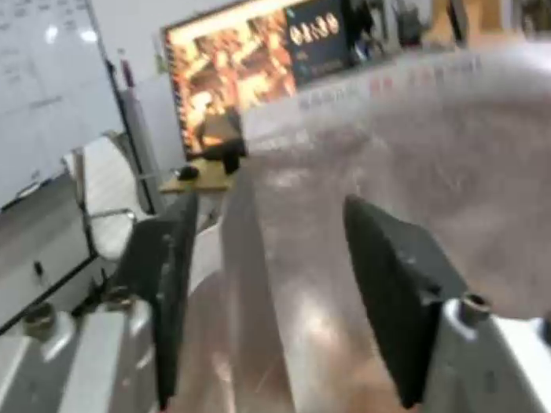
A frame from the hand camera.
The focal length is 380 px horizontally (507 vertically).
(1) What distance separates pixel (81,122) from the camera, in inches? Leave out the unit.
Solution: 110.9
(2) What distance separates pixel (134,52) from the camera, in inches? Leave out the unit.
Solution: 129.9
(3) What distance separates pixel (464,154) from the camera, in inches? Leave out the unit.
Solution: 13.3
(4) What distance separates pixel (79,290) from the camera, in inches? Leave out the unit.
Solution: 112.3
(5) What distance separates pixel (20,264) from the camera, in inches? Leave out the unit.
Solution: 99.8
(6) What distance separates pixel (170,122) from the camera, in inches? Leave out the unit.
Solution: 131.7
